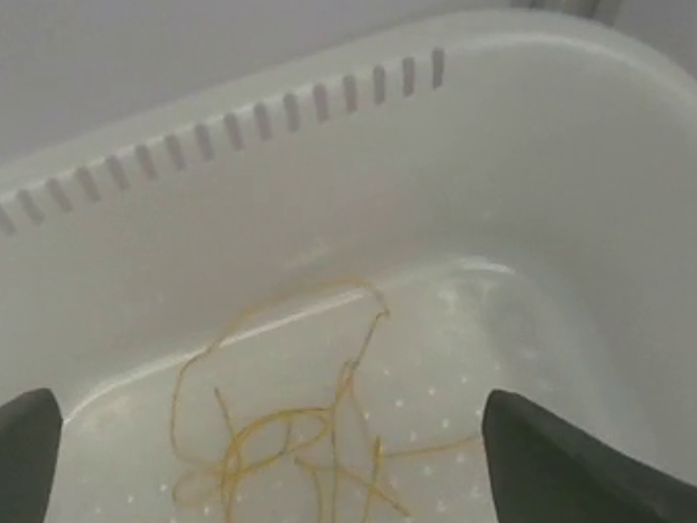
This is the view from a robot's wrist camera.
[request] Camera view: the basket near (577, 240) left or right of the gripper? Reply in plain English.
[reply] It's right for the basket near (577, 240).
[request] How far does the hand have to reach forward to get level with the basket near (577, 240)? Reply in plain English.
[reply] The basket near (577, 240) is 20.1 centimeters ahead.
